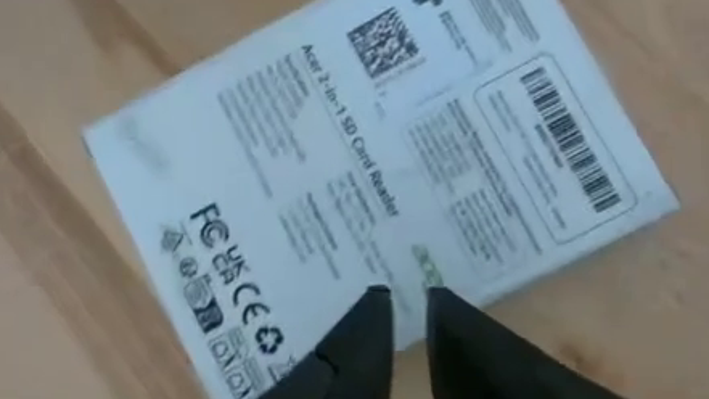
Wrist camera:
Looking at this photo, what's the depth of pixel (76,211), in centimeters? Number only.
15.0

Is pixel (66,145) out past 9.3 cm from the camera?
Yes

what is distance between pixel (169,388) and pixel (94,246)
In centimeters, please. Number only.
4.6

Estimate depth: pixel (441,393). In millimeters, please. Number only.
90

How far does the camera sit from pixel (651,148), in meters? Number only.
0.131

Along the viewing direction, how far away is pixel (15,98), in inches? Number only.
6.2

